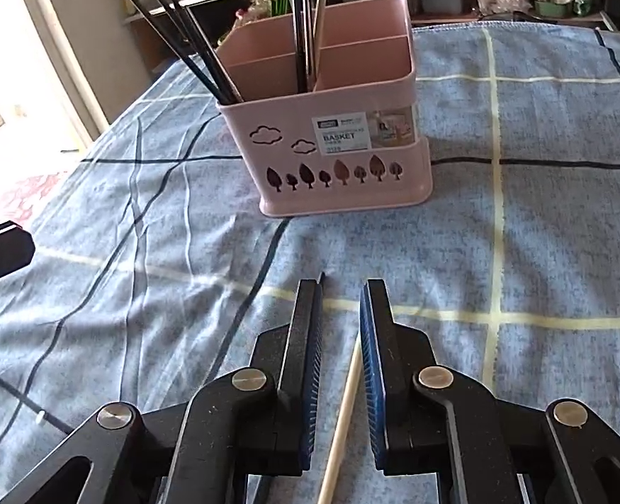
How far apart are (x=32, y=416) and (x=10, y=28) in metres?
1.60

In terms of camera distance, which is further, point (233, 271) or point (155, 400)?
point (233, 271)

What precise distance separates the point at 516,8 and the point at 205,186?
133.4 centimetres

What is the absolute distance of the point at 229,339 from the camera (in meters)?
0.30

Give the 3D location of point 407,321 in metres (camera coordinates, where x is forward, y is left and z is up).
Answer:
(0.269, -0.061, -0.045)

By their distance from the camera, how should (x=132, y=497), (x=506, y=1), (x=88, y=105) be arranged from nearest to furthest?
(x=132, y=497) < (x=506, y=1) < (x=88, y=105)

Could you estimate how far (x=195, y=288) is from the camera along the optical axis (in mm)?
335

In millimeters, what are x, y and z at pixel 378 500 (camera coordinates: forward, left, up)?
(201, -33, -132)

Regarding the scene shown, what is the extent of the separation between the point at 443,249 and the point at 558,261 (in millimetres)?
82

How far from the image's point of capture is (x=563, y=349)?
0.22 meters

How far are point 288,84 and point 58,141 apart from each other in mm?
2473

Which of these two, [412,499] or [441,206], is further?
[441,206]

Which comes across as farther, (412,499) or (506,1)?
(506,1)

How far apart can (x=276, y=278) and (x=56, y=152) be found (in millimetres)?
2596

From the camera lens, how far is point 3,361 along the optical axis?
329mm

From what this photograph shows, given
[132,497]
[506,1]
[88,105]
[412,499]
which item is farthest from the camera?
[88,105]

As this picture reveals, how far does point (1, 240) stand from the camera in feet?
0.52

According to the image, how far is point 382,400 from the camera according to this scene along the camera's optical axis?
0.08 m

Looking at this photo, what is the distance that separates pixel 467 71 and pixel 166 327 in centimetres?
41.8

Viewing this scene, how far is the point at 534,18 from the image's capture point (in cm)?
105.9

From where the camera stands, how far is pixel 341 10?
316mm

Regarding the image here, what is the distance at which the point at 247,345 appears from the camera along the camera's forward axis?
0.951 feet

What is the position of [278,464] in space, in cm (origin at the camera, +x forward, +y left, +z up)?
(7.3, 0.6, -3.9)
